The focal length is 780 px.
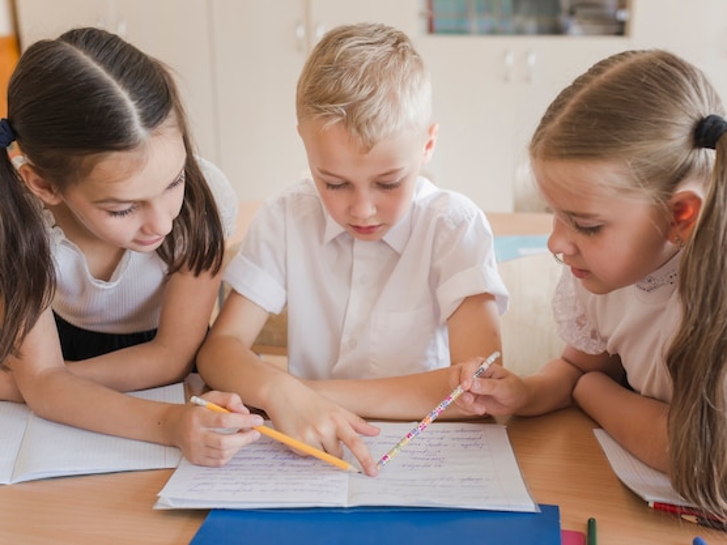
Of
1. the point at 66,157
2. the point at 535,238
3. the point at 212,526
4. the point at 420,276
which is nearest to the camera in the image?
the point at 212,526

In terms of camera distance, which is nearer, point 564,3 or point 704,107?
point 704,107

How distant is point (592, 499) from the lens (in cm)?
85

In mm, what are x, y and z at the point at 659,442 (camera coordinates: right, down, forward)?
(338, 194, 901)

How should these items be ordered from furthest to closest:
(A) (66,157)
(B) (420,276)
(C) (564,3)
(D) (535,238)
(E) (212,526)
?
(C) (564,3) → (D) (535,238) → (B) (420,276) → (A) (66,157) → (E) (212,526)

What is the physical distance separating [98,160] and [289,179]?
9.72 ft

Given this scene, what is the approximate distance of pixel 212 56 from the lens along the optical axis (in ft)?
12.7

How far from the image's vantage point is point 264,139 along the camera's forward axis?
12.8 feet

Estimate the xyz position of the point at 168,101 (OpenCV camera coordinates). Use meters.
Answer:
(-0.27, -0.23, 1.07)

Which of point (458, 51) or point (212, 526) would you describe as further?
point (458, 51)

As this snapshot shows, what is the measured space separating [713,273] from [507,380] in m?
0.30

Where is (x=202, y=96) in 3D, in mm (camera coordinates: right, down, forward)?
(-814, -889, 3928)

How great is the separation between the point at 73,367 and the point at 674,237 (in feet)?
2.71

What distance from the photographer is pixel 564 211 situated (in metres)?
0.92

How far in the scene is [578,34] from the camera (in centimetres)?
344

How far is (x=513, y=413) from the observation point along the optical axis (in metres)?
1.02

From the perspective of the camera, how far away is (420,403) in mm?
1036

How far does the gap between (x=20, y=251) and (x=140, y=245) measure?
0.16 m

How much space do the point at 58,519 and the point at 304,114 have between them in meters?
0.62

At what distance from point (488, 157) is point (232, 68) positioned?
1330 mm

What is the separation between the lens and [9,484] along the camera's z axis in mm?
886

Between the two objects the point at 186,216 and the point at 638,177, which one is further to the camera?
the point at 186,216

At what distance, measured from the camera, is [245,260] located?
4.11 ft
